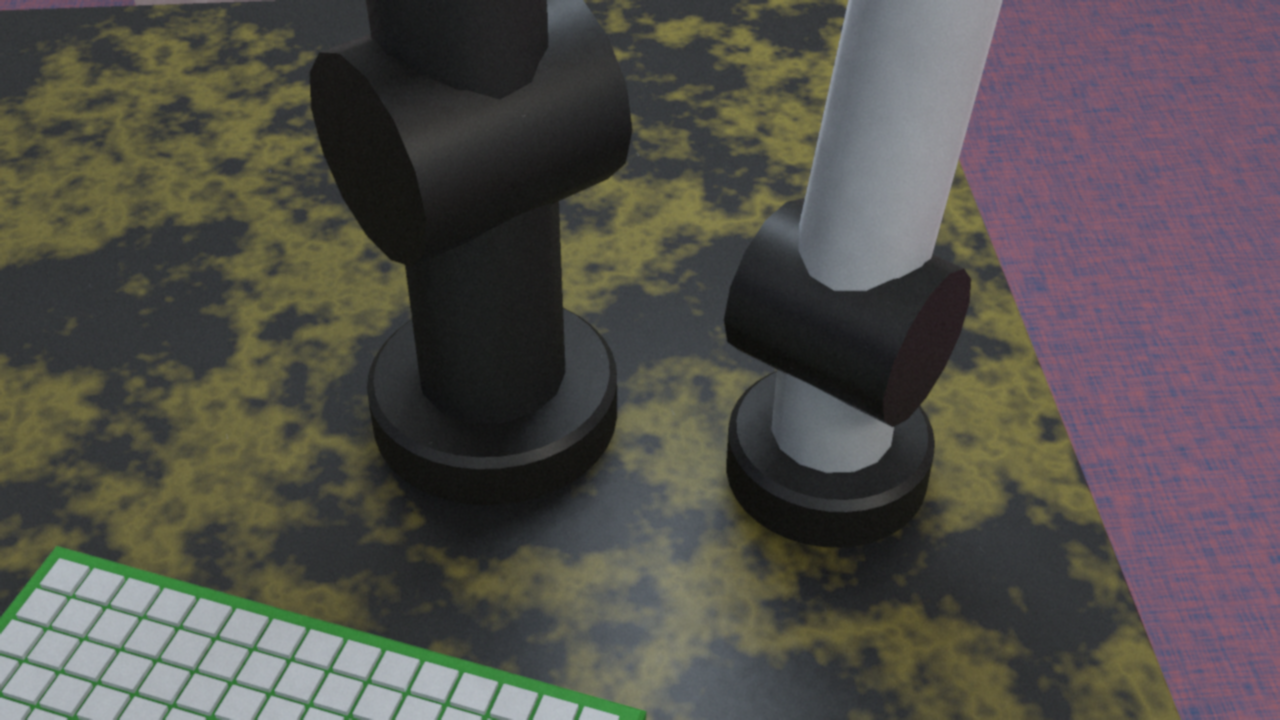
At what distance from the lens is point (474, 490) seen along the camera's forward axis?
762mm

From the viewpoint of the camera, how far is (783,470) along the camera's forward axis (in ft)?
2.448

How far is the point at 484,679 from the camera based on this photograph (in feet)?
2.223

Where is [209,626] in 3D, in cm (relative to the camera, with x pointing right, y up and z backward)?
(-19.8, -12.2, -69.8)

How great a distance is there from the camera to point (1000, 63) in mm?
2212

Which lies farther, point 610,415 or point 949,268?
point 610,415

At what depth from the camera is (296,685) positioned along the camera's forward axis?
2.214 ft

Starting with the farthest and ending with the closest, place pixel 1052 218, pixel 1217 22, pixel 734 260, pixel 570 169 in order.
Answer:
pixel 1217 22, pixel 1052 218, pixel 734 260, pixel 570 169

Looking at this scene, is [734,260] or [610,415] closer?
[610,415]

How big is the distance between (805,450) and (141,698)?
1.071 ft

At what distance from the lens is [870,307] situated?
66.7 centimetres

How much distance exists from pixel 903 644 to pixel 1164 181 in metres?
1.459

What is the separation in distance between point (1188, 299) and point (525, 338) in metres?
1.311

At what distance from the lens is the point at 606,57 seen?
666mm

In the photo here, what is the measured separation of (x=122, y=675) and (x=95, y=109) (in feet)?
1.609

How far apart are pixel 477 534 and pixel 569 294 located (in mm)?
188

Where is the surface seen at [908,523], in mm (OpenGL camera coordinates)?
(136, -83, -768)

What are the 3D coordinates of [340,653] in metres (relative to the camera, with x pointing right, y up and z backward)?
(-0.136, -0.133, -0.691)

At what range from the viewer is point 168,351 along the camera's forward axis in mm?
857

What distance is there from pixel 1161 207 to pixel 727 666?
145.2 cm

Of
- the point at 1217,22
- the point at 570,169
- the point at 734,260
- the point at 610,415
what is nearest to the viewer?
the point at 570,169

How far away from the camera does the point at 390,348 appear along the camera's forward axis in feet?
2.652
